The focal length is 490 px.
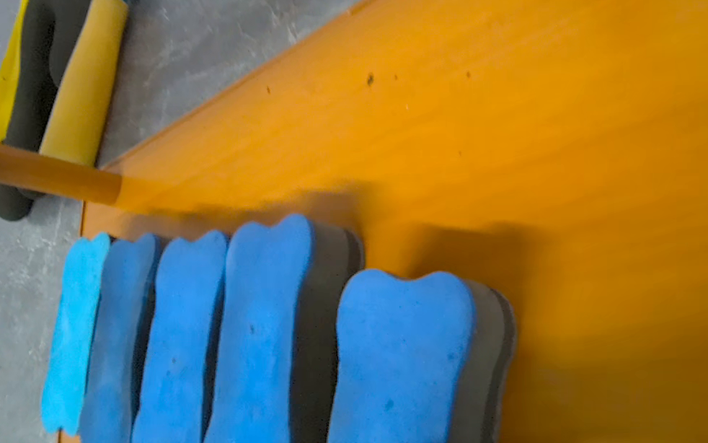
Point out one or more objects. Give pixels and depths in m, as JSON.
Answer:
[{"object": "yellow glove", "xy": [31, 50], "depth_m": 0.324}, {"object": "hand rake", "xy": [81, 79], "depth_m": 0.292}, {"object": "blue eraser", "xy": [399, 375], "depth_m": 0.098}]

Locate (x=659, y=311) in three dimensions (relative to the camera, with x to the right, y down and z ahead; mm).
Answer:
(63, 17, 92)

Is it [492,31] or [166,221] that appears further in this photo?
[166,221]

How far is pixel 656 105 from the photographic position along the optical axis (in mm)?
100

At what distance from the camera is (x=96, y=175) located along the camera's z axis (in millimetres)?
246

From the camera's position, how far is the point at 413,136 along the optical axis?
144 mm

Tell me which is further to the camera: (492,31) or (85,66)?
(85,66)

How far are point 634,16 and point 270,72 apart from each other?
0.136m

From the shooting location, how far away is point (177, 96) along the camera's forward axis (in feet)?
0.842

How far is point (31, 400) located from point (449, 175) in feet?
0.922

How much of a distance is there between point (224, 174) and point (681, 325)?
169mm

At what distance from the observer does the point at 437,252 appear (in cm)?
12.9

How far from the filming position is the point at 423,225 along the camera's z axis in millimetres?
135

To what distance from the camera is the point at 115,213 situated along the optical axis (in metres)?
0.260

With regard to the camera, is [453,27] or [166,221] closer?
[453,27]

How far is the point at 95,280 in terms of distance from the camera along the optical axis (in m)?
0.205

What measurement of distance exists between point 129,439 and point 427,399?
0.381 ft

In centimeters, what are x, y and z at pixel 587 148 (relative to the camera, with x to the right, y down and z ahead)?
(5.6, -1.6, 10.8)
